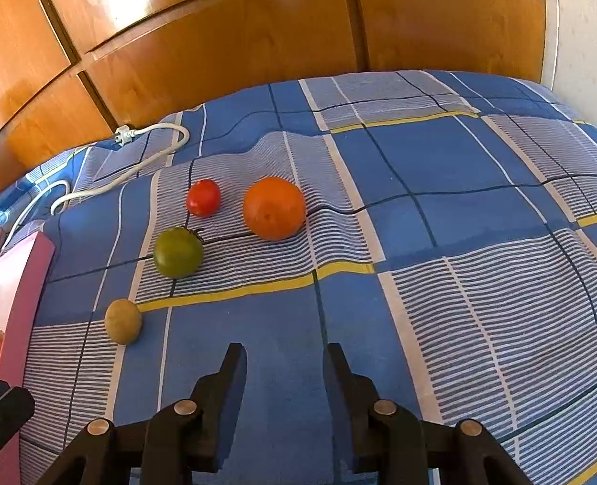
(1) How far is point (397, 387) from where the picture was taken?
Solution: 114 mm
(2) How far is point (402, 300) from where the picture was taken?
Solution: 145 mm
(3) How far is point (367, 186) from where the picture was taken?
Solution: 206 mm
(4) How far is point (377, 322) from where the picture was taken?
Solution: 140 mm
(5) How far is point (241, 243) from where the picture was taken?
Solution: 194 mm
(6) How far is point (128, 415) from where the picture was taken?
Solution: 125 mm
